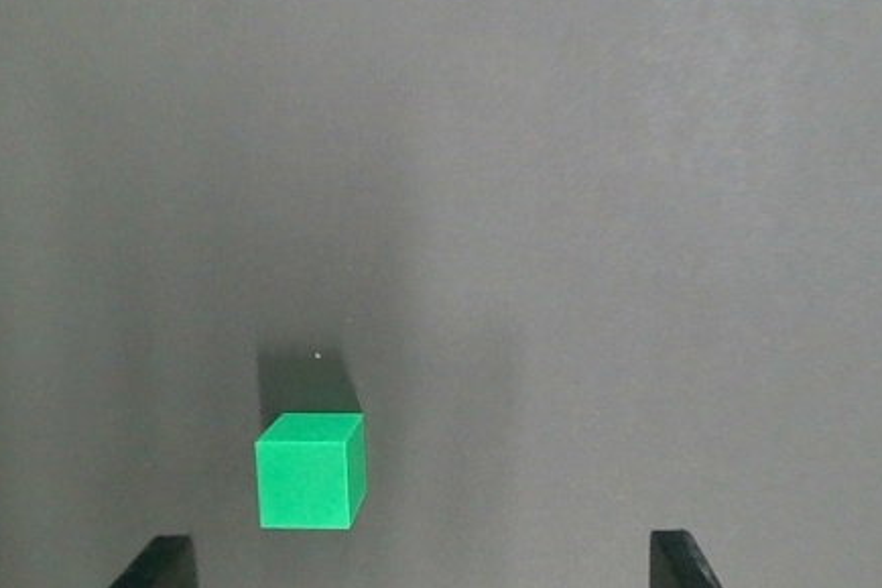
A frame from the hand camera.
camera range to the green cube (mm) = 297
